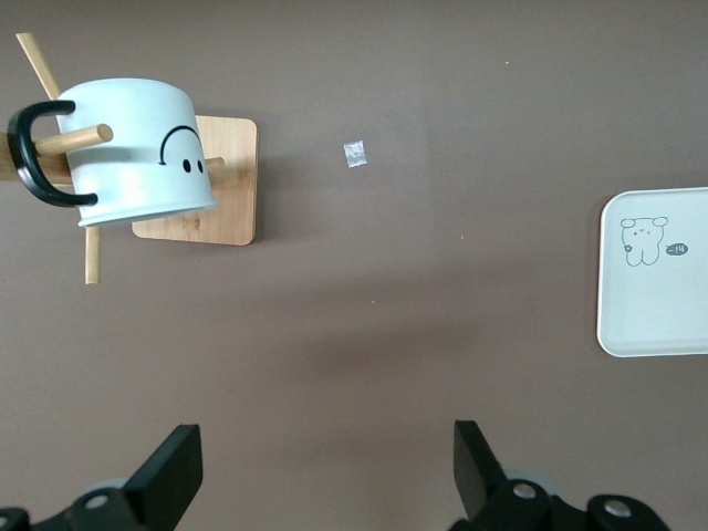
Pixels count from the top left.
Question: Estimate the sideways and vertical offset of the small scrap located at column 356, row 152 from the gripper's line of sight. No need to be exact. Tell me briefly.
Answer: Translate 1 cm to the right and 18 cm up.

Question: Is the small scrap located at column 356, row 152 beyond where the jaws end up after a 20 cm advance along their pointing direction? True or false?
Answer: True

